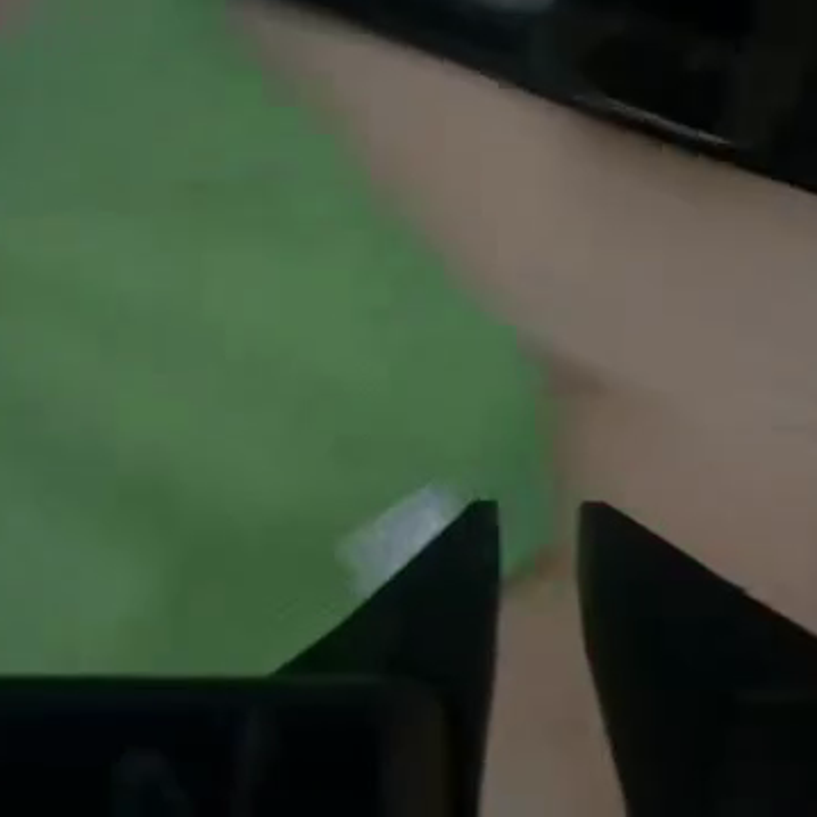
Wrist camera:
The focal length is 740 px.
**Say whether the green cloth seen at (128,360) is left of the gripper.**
yes

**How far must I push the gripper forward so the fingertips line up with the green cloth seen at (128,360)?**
approximately 0.073 m

